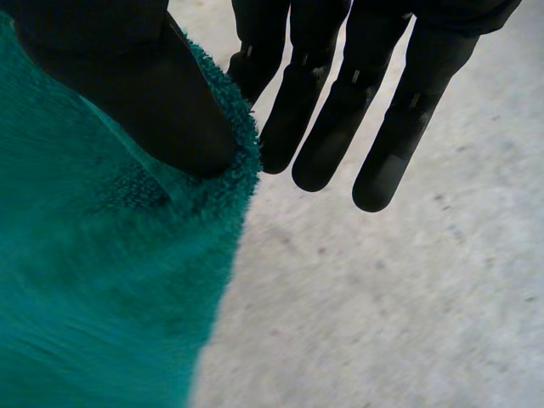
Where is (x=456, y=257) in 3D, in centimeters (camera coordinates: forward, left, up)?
(61.4, -34.6, -10.5)

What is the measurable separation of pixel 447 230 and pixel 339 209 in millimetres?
215

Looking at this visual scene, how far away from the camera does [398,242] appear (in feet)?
1.97

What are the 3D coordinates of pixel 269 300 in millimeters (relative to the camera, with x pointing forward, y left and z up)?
(533, -1, -158)

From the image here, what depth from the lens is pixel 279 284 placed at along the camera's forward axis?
21.39 inches

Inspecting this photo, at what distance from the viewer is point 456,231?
629 millimetres

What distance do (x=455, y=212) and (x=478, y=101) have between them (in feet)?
0.91

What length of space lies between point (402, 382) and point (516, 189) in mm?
455

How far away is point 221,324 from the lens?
511 mm

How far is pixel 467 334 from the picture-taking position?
57.6cm

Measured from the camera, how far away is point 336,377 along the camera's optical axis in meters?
0.52

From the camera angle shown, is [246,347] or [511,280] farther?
[511,280]

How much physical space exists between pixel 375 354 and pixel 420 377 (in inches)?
3.34

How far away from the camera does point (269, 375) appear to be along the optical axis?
503 millimetres

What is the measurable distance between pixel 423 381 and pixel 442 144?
0.45 m

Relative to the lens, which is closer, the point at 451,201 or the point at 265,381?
the point at 265,381

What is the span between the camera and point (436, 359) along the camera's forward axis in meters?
0.55

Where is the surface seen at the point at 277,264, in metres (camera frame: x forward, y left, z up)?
(0.551, -0.014, -0.104)

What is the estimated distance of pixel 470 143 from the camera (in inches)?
27.28

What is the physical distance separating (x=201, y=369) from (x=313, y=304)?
0.20m
